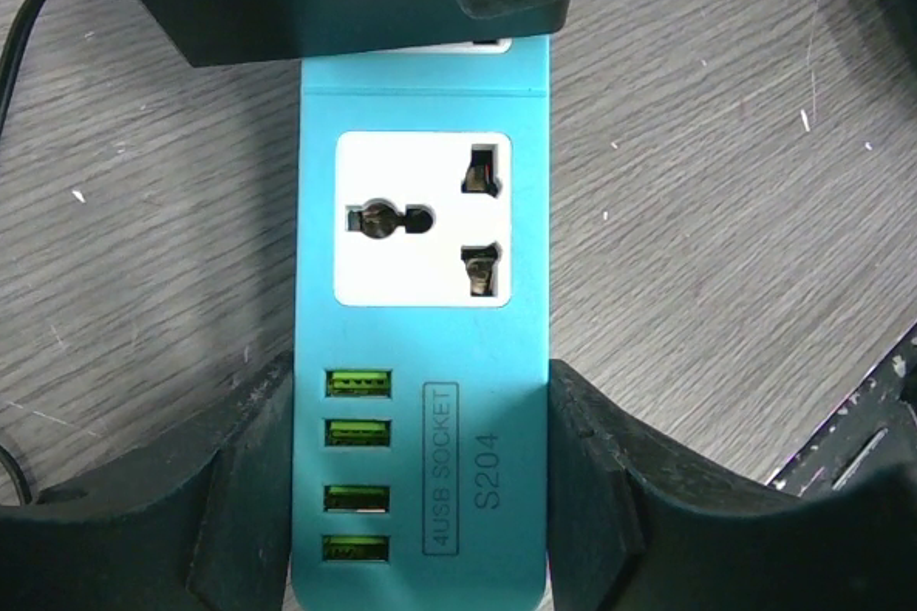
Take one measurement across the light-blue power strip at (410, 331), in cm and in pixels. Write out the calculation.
Actual size: about 4.8 cm
Endpoints: (296, 330), (548, 334)
Size in the image = sqrt((548 - 296)^2 + (334 - 330)^2) = 252 px
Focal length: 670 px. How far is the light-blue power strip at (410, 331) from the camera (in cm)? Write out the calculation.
Depth = focal length * actual size / size in the image = 670 * 4.8 / 252 = 12.8 cm
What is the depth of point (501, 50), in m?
0.129
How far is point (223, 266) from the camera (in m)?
0.154
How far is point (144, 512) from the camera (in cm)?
6.6
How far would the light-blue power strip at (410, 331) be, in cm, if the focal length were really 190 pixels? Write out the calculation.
Depth = focal length * actual size / size in the image = 190 * 4.8 / 252 = 3.6 cm
